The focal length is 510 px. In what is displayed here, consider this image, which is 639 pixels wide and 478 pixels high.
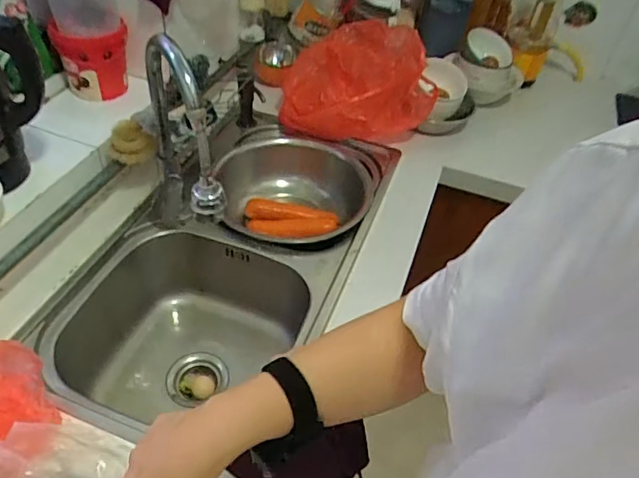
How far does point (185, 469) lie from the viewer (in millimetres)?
388

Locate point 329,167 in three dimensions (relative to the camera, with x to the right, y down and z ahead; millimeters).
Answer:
(19, -147, 1068)

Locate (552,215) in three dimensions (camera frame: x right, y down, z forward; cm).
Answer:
(13.2, -1.3, 29.8)

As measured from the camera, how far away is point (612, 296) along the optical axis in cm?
25.6

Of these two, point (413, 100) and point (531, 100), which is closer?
point (413, 100)

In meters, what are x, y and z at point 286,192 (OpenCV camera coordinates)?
(-0.070, -0.099, 1.088)

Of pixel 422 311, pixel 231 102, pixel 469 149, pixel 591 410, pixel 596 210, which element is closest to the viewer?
pixel 591 410

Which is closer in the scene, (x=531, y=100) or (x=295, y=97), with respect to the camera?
(x=295, y=97)

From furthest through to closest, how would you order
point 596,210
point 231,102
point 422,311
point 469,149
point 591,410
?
point 469,149
point 231,102
point 422,311
point 596,210
point 591,410

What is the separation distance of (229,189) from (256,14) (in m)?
0.495

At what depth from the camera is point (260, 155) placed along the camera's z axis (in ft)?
3.544

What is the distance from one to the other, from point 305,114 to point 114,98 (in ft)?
1.239

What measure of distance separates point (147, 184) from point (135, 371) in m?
0.336

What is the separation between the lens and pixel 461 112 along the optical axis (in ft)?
3.799

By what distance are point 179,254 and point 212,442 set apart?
1.837 ft

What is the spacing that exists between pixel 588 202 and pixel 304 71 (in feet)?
2.895

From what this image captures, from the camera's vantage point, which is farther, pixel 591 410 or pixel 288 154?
pixel 288 154

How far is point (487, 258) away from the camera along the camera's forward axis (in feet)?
1.087

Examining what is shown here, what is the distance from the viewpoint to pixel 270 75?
1159 millimetres

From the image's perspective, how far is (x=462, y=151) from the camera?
3.994 ft

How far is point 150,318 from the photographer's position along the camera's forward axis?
936 mm

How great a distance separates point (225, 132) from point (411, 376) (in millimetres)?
757

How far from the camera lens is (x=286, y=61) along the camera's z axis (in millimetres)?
1239
